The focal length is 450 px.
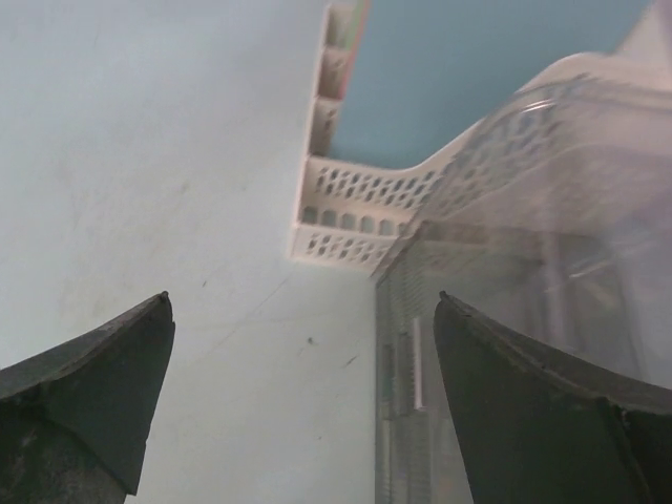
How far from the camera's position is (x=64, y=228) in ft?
1.608

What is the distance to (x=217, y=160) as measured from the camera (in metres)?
0.561

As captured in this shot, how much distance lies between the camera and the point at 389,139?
0.516 m

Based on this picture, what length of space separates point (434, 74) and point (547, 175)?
7.15 inches

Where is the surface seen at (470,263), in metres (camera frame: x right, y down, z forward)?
(0.114, 0.009, 0.391)

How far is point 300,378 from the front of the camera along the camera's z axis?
1.563ft

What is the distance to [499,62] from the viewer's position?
42.7 cm

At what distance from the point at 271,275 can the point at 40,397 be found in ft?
1.456

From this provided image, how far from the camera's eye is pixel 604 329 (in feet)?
1.349

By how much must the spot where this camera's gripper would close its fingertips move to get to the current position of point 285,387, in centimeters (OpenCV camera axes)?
(-4.3, 12.5, 32.1)

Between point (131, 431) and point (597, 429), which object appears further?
point (131, 431)

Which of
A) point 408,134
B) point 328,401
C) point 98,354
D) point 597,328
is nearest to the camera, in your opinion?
point 98,354

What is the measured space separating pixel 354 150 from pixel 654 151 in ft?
1.004

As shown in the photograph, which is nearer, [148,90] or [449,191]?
[449,191]

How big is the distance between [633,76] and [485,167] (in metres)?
0.140

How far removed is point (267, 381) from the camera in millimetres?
469

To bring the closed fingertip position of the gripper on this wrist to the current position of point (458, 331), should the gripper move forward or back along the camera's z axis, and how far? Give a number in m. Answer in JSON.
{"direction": "back", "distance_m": 0.021}

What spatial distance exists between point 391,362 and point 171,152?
0.365 metres

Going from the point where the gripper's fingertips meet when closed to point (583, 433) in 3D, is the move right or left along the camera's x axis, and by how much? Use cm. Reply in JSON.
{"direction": "right", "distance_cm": 4.9}

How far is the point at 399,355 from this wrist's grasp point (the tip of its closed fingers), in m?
0.265

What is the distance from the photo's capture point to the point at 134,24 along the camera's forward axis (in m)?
0.621

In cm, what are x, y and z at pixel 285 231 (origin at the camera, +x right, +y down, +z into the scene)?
(-6.1, -2.4, 53.9)

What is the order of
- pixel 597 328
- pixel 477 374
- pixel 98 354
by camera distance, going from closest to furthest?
pixel 98 354, pixel 477 374, pixel 597 328

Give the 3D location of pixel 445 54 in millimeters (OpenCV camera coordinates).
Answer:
(102, -184, 427)

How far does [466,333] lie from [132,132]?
1.803 feet

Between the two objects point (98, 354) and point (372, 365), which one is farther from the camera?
point (372, 365)

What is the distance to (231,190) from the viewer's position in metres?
0.548
